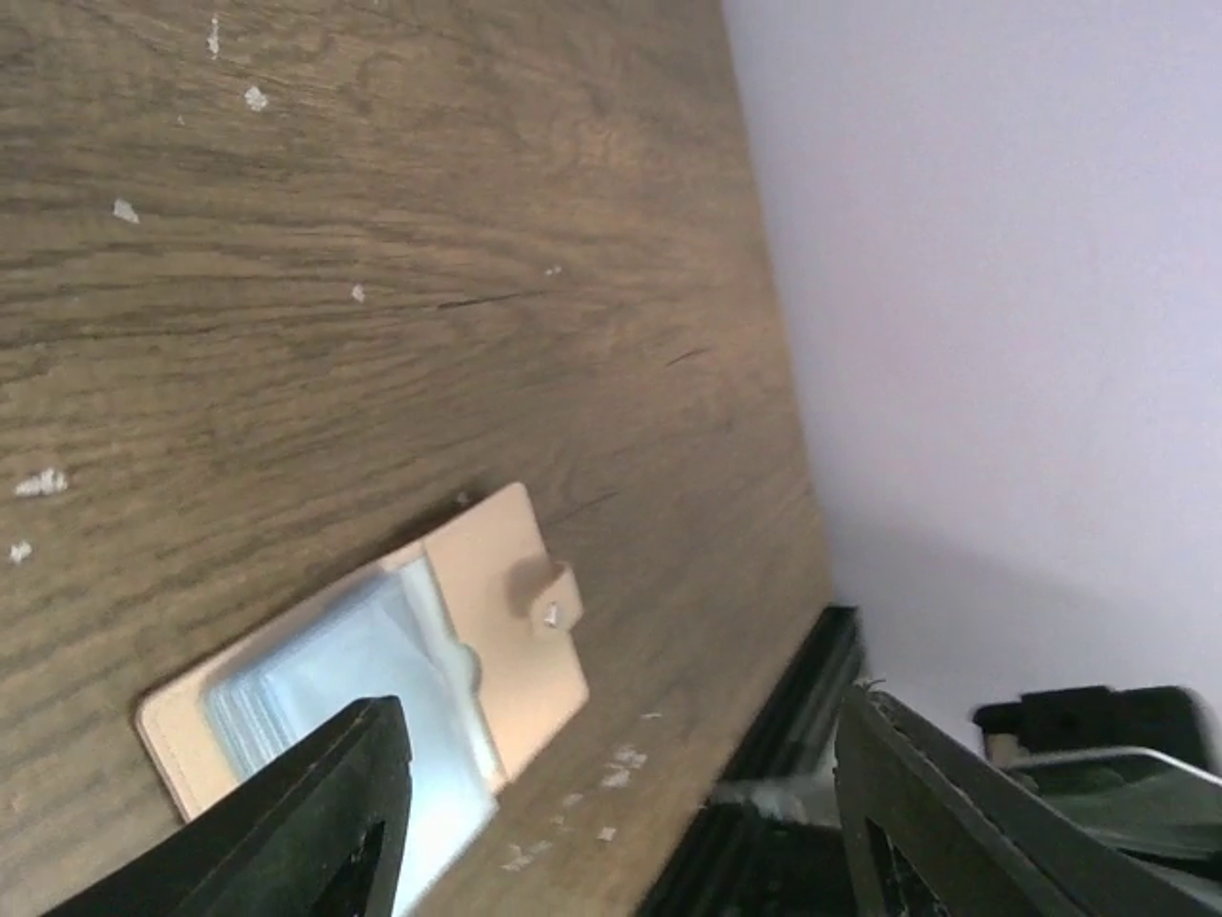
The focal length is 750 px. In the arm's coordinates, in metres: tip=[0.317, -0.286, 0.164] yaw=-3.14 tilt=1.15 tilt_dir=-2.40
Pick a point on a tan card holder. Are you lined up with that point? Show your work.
Tan card holder: pixel (510, 600)
Going straight down, the gripper lands at: (60, 697)
Offset right in the image ≈ 0.149 m
Offset up in the image ≈ 0.029 m
Image right, in the arm's axes = (cos(yaw), sin(yaw)) = (cos(-3.14), sin(-3.14)) = (-1.000, -0.002)
Image up, in the arm's axes = (-sin(yaw), cos(yaw)) = (0.002, -1.000)
Move = offset right * image right + offset up * image up = 0.149 * (-1.000, -0.002) + 0.029 * (0.002, -1.000) = (-0.149, -0.029) m
Target = tip + move = (0.317, -0.286) + (-0.149, -0.029) = (0.168, -0.315) m
Length of the move = sqrt((-0.149)^2 + (-0.029)^2) = 0.152 m
Lined up (within 0.02 m)? 0.152 >= 0.02, so no
